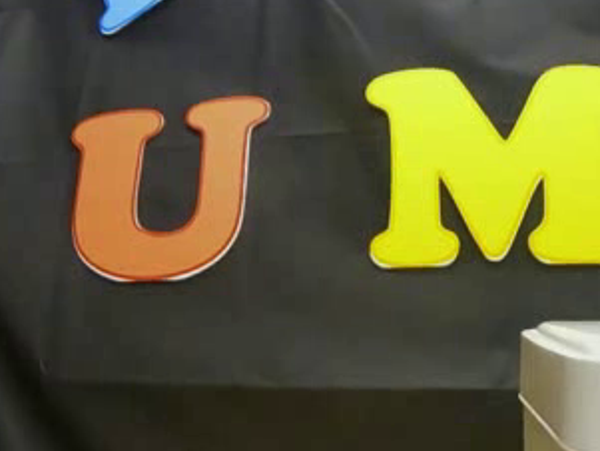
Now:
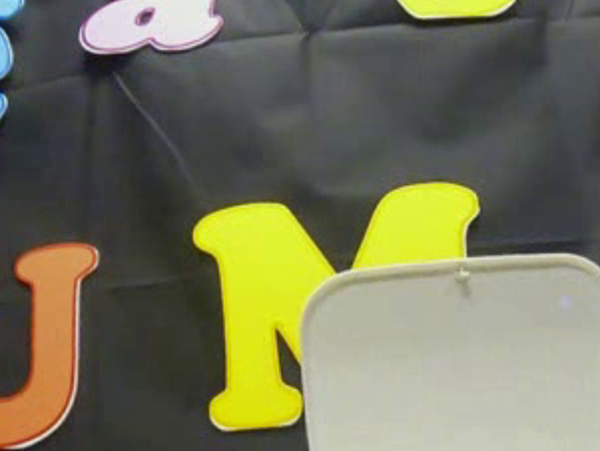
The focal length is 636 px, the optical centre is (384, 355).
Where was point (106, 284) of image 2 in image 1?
[277, 132]
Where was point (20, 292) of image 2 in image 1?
[190, 138]
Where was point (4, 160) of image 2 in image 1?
[176, 27]
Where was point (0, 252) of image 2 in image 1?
[171, 103]
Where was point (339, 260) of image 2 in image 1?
[502, 123]
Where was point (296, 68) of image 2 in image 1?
out of view
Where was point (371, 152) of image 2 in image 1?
[532, 36]
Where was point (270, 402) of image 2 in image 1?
[429, 243]
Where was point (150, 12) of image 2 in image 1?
out of view
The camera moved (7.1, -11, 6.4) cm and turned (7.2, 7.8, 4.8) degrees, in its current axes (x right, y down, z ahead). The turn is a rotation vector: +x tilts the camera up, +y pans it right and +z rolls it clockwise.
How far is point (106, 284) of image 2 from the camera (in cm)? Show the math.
In image 1: (277, 132)
Lens distortion: too large to triangulate
Depth ≈ 71.0 cm
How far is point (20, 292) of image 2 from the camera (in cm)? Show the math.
In image 1: (190, 138)
Lens distortion: too large to triangulate
Depth ≈ 70.0 cm
